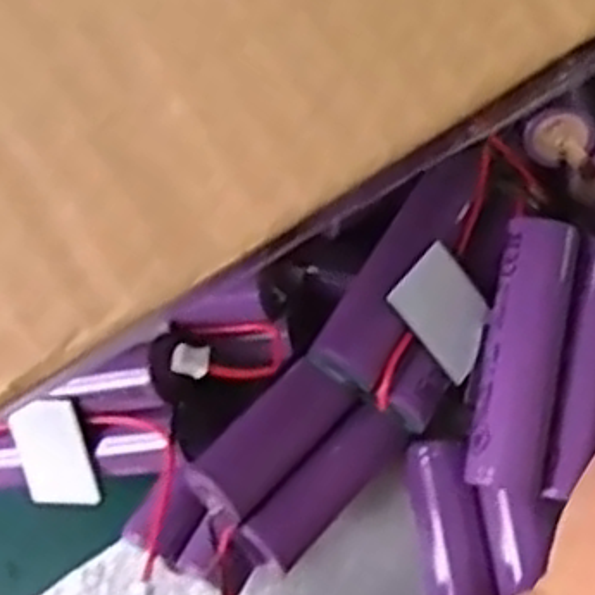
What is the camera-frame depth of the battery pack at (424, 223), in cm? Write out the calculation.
Opposite edges: (493, 138), (350, 389)
True span across the view ~ 7.3 cm
Span in pixels = sqrt((493 - 350)**2 + (389 - 138)**2) = 289 px
Focal length ~ 1080 px
Depth = focal length * true span / span in pixels = 1080 * 7.3 / 289 = 27.3 cm
